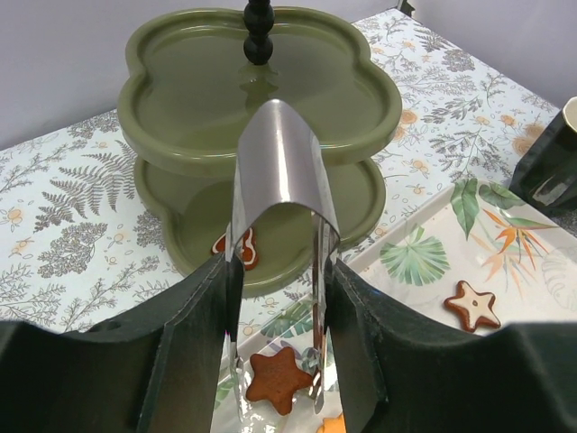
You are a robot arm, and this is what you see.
The distance from the fingertips to the brown star located at (x=279, y=378) is 6.5 inches.
